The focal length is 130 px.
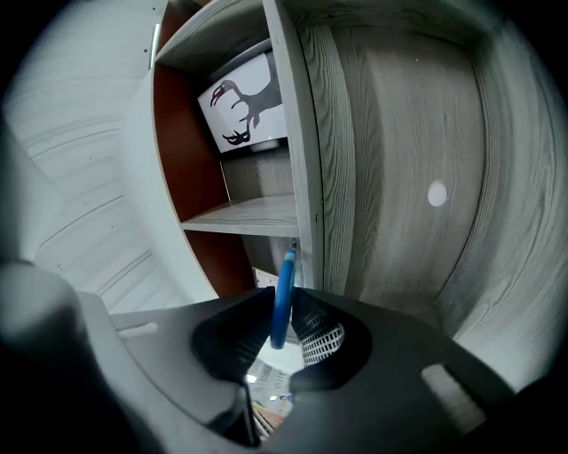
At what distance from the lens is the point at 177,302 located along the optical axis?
1423 millimetres

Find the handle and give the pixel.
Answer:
(283, 302)

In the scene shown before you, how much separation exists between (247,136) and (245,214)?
13.7cm

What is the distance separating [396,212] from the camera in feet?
0.648

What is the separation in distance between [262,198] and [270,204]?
67 millimetres

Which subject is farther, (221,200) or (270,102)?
(221,200)

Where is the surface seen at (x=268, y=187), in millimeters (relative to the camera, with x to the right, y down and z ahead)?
(-31, -71, 265)

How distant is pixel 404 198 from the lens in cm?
18.3

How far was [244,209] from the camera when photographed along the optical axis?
20.4 cm

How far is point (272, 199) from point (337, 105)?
0.182 metres

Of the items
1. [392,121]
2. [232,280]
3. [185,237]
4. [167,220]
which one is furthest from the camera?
[167,220]

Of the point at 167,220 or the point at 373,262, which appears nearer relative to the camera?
the point at 373,262

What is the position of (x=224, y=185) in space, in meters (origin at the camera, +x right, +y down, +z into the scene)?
(-0.136, -0.084, 0.288)

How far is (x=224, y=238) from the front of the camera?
29.1 centimetres

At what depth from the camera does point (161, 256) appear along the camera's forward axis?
955 millimetres

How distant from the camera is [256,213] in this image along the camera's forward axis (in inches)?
7.02

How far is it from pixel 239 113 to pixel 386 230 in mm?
329

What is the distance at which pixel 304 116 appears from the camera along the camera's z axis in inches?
3.80
